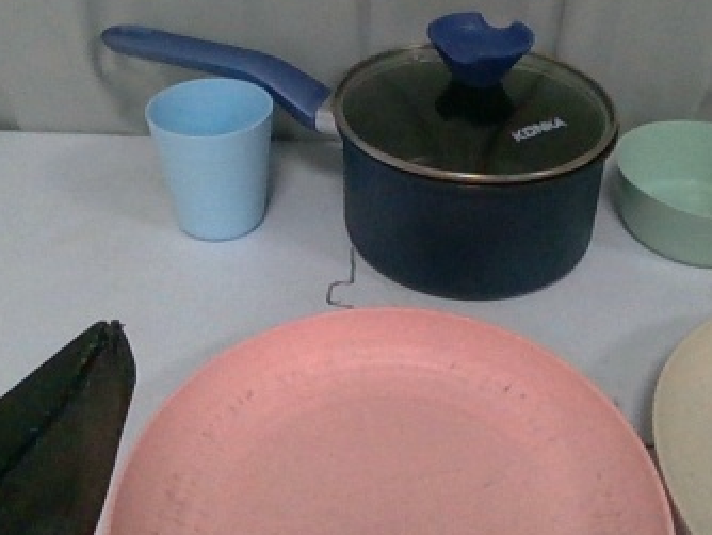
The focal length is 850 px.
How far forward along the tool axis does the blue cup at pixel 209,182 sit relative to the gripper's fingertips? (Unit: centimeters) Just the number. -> 35.5
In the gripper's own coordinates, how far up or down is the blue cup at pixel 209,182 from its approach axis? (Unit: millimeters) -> down 202
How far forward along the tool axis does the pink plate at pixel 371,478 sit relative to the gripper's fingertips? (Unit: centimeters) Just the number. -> 18.2
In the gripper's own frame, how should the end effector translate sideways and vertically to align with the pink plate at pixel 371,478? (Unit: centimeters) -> left 1.4 and down 25.2
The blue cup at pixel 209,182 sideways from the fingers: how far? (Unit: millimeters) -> left 112
